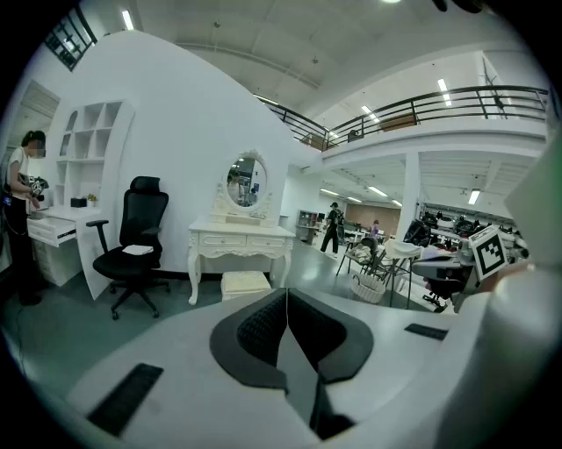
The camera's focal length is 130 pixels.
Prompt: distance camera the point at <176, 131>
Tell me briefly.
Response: Roughly 0.96 meters.

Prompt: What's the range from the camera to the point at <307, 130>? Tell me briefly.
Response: About 3.32 meters from the camera.

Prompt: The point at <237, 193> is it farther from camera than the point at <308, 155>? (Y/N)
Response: N

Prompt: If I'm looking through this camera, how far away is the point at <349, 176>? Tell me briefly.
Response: About 4.14 meters.

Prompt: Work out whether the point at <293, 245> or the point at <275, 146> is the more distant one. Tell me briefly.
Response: The point at <293, 245>, I'd say.

